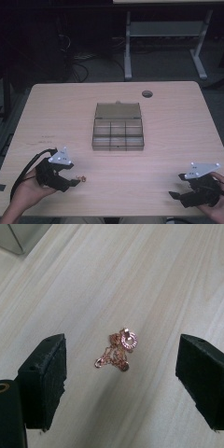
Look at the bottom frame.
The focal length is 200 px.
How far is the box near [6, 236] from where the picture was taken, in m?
Roughly 0.149 metres
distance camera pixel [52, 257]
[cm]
Roughly 17.3 centimetres
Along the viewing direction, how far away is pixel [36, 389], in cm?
Roughly 6.8 centimetres
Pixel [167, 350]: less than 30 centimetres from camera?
Yes
